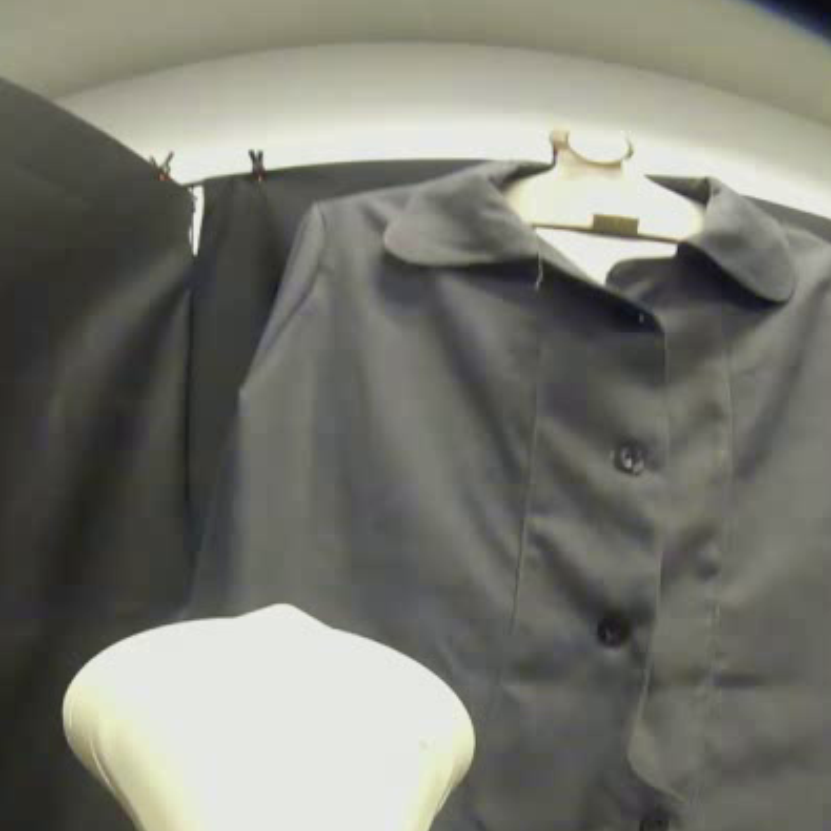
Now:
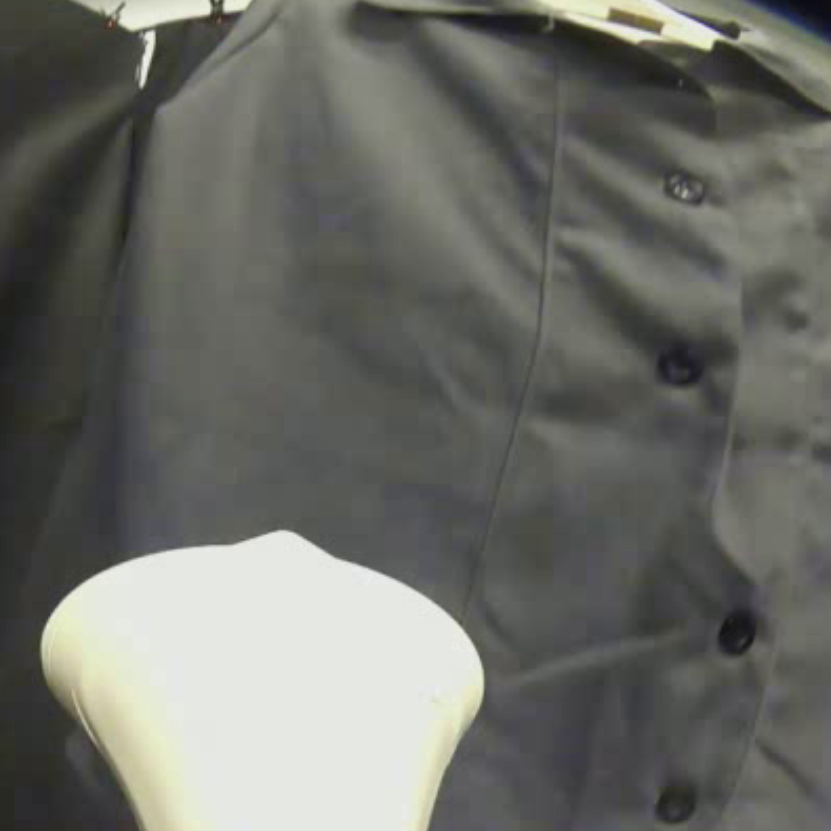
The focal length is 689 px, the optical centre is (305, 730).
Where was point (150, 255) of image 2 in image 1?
[240, 553]
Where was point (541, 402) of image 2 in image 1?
[514, 669]
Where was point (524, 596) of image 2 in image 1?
[502, 809]
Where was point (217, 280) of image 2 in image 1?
[288, 576]
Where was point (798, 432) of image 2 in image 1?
[704, 668]
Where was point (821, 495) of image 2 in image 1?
[722, 714]
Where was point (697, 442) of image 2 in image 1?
[624, 689]
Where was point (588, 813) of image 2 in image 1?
out of view
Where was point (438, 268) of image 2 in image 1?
[442, 566]
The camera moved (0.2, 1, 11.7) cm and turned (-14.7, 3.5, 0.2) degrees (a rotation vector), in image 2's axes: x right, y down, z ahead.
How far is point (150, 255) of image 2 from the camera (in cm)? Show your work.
Same point in image 1: (240, 553)
Lens distortion: too large to triangulate
Depth ≈ 19.2 cm
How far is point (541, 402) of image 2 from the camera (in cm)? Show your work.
Same point in image 1: (514, 669)
Lens distortion: too large to triangulate
Depth ≈ 20.3 cm
